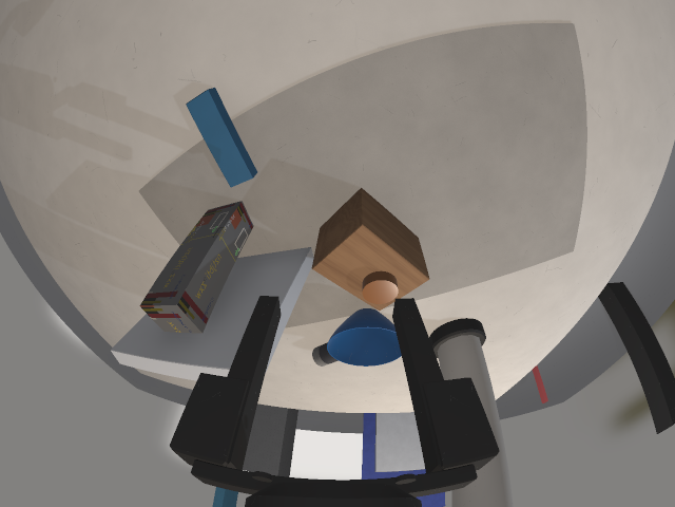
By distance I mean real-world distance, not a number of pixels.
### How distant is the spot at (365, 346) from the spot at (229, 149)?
around 294 mm

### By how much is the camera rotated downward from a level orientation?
around 50 degrees

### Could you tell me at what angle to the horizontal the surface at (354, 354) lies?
around 62 degrees

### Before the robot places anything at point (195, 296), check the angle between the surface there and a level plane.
around 90 degrees

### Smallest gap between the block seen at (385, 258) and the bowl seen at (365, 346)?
around 40 mm

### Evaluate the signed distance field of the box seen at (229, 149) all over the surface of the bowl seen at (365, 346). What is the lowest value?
around 183 mm

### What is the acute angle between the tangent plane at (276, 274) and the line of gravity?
around 16 degrees

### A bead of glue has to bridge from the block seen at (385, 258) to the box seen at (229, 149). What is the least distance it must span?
around 79 mm

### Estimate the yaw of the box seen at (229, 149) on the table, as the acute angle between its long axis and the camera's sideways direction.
around 70 degrees

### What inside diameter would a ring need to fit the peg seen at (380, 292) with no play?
around 29 mm

